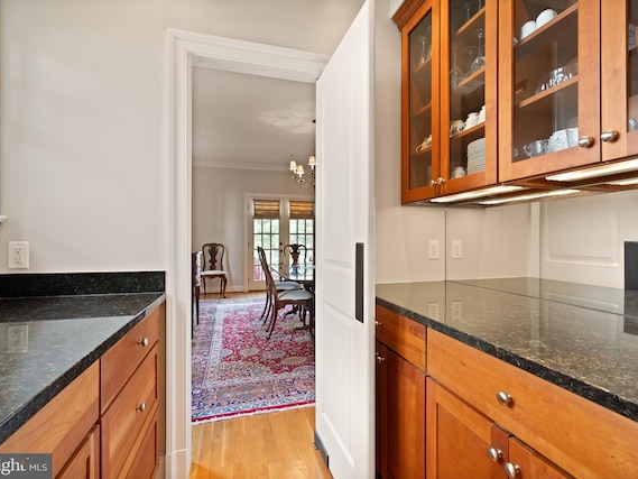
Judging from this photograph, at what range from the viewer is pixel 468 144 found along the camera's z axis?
1363mm

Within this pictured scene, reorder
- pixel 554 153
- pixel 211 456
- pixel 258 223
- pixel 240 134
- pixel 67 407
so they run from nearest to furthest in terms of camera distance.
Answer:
pixel 67 407 → pixel 554 153 → pixel 211 456 → pixel 240 134 → pixel 258 223

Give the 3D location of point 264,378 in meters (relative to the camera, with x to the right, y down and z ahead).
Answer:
(-0.43, 1.11, 2.60)

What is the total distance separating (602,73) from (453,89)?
65 centimetres

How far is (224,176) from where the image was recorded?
651 centimetres

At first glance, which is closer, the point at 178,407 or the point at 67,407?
the point at 67,407

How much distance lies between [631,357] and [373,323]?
27.2 inches

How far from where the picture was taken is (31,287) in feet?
4.80

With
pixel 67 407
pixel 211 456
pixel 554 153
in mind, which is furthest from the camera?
pixel 211 456

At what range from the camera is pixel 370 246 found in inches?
45.5

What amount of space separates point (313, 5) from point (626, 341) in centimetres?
201

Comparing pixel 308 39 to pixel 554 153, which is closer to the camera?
pixel 554 153

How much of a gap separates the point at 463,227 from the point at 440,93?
0.74 metres

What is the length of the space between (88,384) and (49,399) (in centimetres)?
18

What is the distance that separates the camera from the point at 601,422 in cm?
54

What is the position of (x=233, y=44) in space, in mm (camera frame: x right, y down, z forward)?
(-433, -1000, 1674)

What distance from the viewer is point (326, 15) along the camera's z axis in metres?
1.80

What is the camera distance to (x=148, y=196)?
5.19 ft

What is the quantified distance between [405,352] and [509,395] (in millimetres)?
478

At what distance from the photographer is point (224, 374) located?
8.81ft

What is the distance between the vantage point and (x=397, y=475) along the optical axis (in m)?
1.23

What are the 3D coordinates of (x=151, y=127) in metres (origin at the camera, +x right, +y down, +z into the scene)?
(-0.80, -0.54, 1.58)

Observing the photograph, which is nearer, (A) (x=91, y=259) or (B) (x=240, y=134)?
(A) (x=91, y=259)
